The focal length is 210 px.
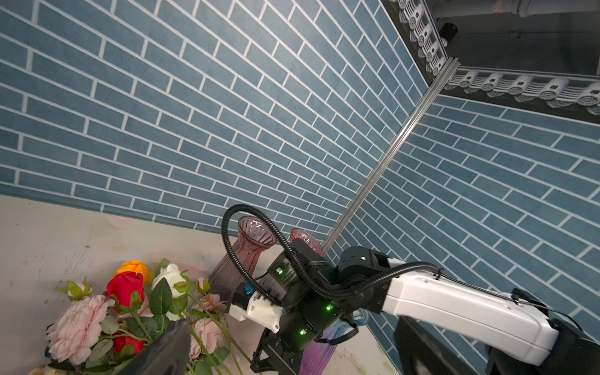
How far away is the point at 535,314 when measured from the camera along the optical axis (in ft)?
0.79

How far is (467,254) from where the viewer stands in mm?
674

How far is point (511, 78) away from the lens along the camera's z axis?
684 mm

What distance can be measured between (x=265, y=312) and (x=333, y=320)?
4.30 inches

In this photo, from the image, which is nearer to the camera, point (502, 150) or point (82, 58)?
point (82, 58)

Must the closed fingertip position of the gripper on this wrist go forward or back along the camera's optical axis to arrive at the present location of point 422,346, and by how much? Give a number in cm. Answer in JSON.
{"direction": "back", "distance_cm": 1.9}

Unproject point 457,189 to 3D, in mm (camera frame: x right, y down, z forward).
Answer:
(578, -51, 732)

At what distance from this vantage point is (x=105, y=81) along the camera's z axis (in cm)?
45.4

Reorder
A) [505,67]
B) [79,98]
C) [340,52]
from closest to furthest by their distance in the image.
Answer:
[79,98] < [340,52] < [505,67]

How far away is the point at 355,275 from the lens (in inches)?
10.45

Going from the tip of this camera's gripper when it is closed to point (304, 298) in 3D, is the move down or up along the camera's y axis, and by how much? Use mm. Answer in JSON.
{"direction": "down", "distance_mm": 78}

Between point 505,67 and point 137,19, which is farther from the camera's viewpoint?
point 505,67

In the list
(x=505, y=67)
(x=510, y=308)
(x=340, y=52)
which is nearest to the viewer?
(x=510, y=308)

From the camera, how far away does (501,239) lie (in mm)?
621

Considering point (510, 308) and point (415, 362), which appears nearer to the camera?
point (415, 362)

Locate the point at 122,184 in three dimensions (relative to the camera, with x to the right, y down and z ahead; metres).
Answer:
(-0.461, -0.052, 0.570)

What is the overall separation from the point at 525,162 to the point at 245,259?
0.84 m

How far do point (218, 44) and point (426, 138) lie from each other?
0.81 meters

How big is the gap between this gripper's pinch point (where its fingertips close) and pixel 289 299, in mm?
210

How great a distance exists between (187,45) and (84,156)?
1.138ft

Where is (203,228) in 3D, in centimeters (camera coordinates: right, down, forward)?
(-31.5, 7.9, 75.2)

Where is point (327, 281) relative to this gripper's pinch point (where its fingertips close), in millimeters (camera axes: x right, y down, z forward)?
(48, 43, 182)

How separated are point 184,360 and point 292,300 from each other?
21.6 cm

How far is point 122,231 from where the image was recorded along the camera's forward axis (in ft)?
1.80

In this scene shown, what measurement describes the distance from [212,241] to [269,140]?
364 mm

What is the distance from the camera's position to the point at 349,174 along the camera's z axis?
93.5 centimetres

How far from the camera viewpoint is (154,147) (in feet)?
1.83
